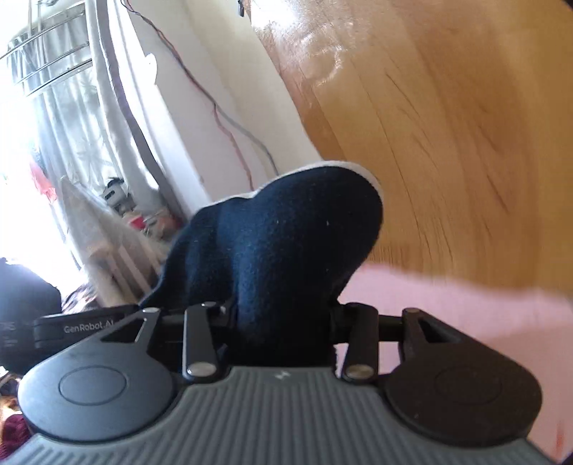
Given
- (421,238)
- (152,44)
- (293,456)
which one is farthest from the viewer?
(152,44)

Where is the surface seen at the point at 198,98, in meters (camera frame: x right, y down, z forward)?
(-0.176, -0.277, 0.453)

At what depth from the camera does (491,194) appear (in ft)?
0.60

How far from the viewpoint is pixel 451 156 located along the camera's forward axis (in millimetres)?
203

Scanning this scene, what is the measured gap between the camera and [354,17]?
0.570 feet

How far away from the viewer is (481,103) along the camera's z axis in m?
0.15

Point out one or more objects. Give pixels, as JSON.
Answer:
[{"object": "window", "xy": [54, 143]}]

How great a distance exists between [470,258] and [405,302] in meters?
0.12

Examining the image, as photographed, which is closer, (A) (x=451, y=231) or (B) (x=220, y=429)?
(B) (x=220, y=429)

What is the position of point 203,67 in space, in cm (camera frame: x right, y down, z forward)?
(-17.6, -36.0, 45.2)

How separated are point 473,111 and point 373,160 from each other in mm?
129

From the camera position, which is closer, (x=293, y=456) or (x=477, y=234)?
(x=293, y=456)

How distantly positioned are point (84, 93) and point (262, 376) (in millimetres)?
2026

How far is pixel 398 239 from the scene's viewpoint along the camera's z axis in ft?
1.01

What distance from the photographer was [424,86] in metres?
0.18

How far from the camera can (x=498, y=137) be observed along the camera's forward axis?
15.5cm

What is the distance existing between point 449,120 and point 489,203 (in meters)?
0.08

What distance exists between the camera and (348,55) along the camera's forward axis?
0.680ft
